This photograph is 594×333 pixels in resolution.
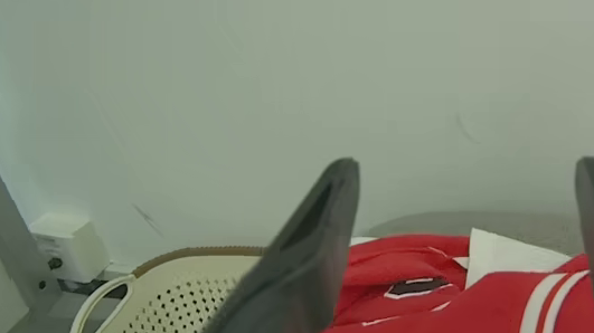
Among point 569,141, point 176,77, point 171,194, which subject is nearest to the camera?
point 569,141

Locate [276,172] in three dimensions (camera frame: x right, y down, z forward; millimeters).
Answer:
(-20, 6, 625)

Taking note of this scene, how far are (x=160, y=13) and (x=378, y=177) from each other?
0.275 meters

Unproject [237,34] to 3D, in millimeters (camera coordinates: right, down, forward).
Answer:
(-56, -133, 569)

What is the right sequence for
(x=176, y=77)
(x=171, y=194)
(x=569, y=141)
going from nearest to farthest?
1. (x=569, y=141)
2. (x=176, y=77)
3. (x=171, y=194)

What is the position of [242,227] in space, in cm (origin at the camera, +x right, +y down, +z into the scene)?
(-6.1, 7.1, 68.2)

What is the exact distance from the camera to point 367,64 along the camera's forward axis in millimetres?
526

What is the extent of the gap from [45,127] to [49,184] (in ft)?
0.267

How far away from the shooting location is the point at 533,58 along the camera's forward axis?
0.454 m

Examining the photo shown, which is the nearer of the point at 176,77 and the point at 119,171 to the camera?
the point at 176,77

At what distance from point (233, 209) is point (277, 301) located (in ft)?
1.970

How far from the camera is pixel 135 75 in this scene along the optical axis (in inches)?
25.26

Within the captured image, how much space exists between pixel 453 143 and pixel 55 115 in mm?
466

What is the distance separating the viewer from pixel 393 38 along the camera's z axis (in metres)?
0.504

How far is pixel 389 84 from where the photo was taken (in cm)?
52.5

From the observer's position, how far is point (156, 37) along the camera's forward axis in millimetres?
611

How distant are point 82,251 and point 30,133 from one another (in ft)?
0.518

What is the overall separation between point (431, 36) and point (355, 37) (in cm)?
7.4

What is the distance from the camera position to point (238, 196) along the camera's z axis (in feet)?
2.172

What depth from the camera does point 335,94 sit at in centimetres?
55.4

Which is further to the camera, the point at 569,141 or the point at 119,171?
the point at 119,171

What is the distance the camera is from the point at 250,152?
2.062 ft
